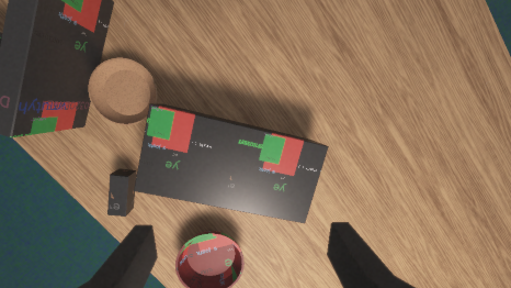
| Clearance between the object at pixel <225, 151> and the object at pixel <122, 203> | 1.7 cm |
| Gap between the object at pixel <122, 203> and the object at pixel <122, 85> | 5.6 cm |
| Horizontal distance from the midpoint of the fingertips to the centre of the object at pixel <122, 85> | 14.0 cm |
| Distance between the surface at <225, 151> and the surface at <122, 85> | 14.4 cm |
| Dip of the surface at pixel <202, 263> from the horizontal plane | 0 deg |
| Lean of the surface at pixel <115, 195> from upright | 90 deg |
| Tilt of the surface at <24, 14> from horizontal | 0 deg |
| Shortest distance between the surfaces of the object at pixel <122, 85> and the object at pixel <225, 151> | 0.5 cm |
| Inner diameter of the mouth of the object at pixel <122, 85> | 7.1 cm |
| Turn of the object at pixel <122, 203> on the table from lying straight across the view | 81 deg |
